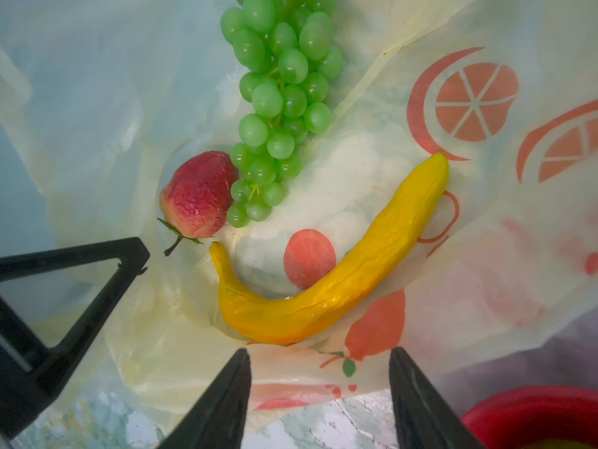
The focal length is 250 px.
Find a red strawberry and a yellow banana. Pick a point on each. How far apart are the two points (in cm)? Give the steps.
Red strawberry: at (199, 198), depth ≈ 19.4 cm
Yellow banana: at (347, 280), depth ≈ 14.4 cm
Gap in the image plane ≈ 11.9 cm
Depth gap = 19.4 - 14.4 = 5.0 cm
Total distance = √(gap in the image plane² + depth gap²) = √(11.9² + 5.0²) = 12.9 cm
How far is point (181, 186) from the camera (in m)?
0.195
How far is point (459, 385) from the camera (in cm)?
14.7
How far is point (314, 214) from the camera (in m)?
0.188
